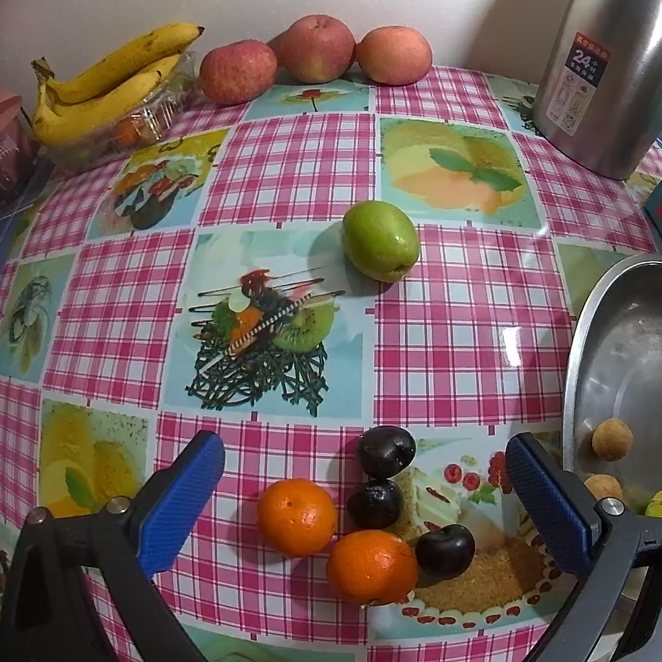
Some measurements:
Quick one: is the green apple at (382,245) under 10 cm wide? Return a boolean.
true
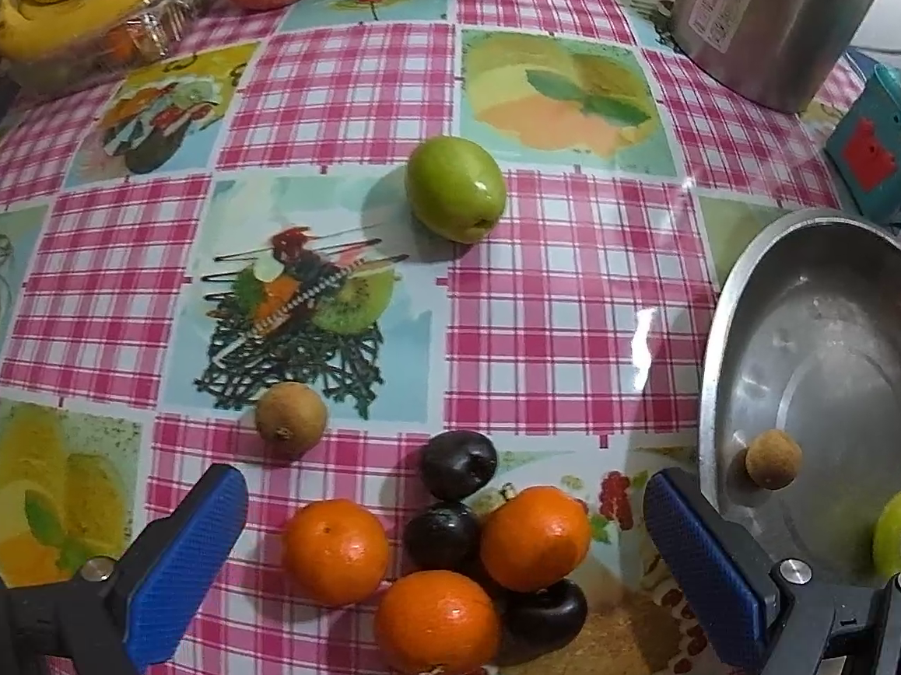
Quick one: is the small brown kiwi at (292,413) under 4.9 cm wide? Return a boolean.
true
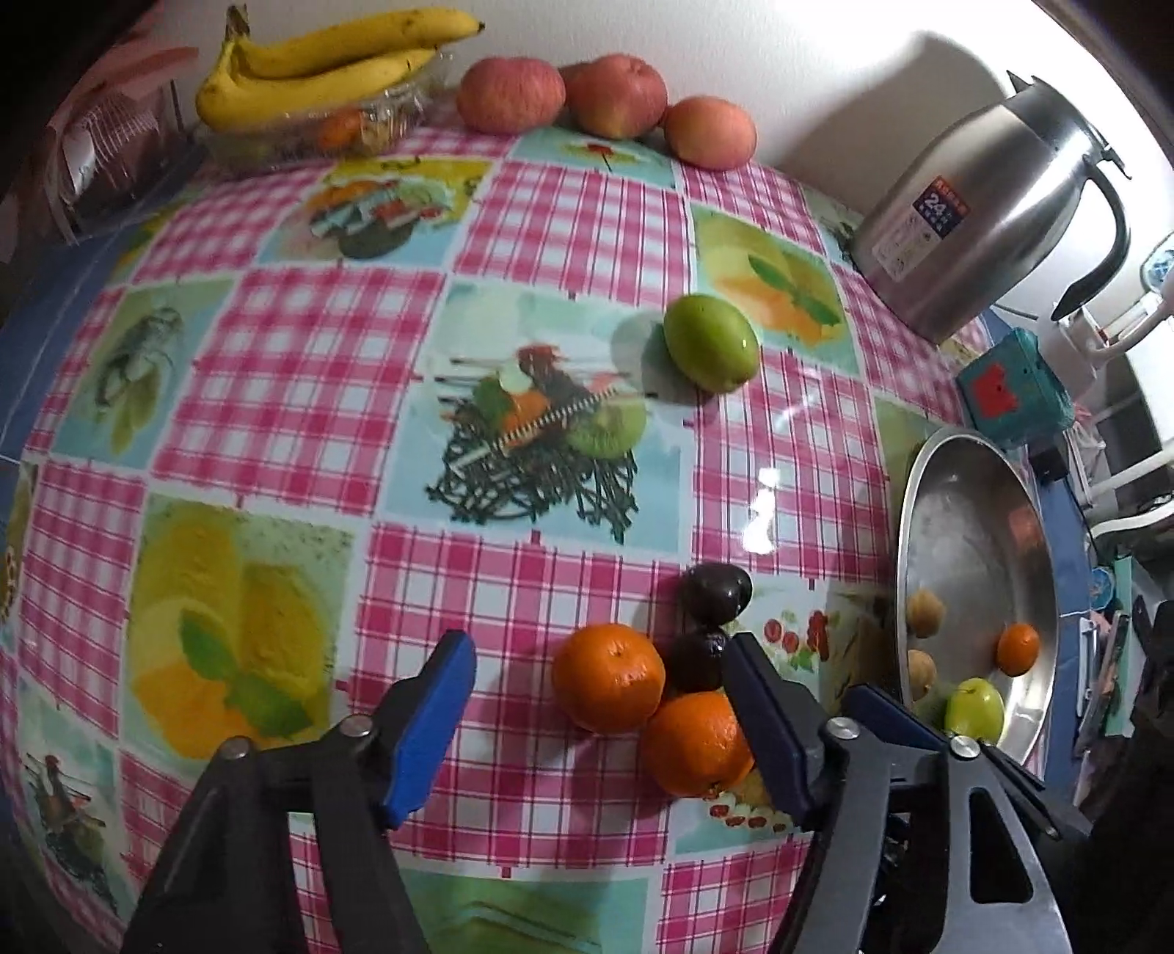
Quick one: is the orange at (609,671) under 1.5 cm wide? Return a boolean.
false
